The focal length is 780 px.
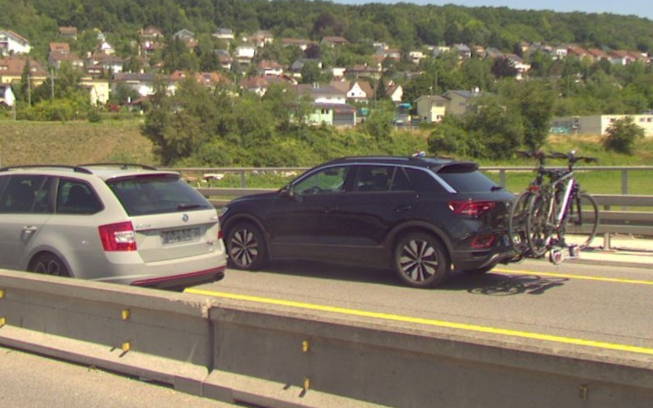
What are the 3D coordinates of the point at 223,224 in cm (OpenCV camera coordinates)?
(-95, 19, 716)

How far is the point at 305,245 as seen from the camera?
10.2m

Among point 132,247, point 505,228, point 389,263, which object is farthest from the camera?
point 389,263

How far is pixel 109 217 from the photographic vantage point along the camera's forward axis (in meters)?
6.89

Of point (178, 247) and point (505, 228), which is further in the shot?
point (505, 228)

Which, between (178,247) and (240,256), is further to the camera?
(240,256)

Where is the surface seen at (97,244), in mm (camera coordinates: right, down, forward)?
(-2056, 362, 6852)

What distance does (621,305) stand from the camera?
8.43m

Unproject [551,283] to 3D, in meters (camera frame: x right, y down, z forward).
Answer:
(2.59, 0.89, 9.81)

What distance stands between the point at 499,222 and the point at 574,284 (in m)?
1.57

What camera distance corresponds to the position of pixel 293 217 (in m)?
10.3

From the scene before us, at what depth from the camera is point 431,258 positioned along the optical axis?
9301 millimetres

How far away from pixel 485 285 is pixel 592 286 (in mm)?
1471

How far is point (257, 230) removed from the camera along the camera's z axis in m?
7.77

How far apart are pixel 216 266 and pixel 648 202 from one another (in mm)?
5246

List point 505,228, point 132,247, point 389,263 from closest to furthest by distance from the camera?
1. point 132,247
2. point 505,228
3. point 389,263

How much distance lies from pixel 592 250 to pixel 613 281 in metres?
1.40

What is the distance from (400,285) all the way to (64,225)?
13.7 feet

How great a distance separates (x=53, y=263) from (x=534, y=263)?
5.03 meters

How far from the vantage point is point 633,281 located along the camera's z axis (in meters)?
10.2

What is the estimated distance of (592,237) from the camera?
9.25 m

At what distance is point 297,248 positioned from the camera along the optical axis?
10.3 m

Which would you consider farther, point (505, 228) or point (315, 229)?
point (315, 229)
